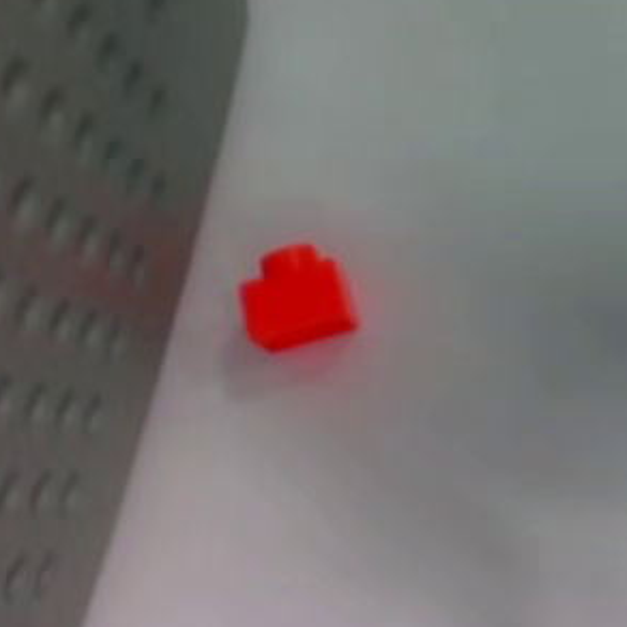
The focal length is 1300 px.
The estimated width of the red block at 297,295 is 17 mm.
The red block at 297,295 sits 205 mm from the camera.
